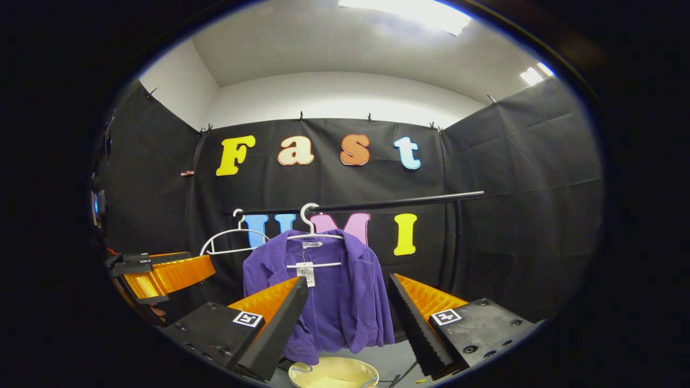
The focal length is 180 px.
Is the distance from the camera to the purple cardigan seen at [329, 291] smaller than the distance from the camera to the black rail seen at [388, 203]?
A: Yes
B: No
B
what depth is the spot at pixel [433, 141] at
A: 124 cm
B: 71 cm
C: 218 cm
A
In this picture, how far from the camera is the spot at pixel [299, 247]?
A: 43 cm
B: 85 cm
A
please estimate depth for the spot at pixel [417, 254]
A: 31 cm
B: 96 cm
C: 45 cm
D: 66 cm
B
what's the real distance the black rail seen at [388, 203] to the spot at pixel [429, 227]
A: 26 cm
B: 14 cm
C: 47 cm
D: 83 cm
D
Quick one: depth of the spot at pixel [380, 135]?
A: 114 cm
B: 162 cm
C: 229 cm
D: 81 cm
A
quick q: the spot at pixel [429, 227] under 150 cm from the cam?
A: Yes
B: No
A
